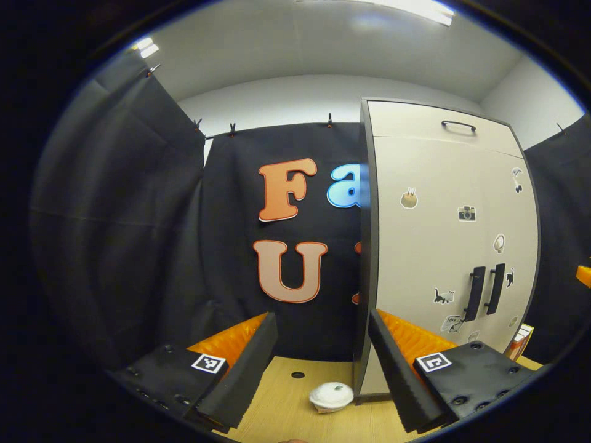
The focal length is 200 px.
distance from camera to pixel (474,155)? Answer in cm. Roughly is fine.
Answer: Depth: 34 cm.
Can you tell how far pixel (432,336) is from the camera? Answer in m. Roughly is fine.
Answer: Somewhere near 0.07 m.
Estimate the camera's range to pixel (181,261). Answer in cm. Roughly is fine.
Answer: 69 cm from the camera.
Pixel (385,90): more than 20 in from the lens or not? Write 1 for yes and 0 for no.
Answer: 1
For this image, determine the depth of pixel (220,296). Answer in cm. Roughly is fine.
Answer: Roughly 79 cm from the viewpoint.
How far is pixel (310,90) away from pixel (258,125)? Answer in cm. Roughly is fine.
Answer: About 53 cm, straight-line.
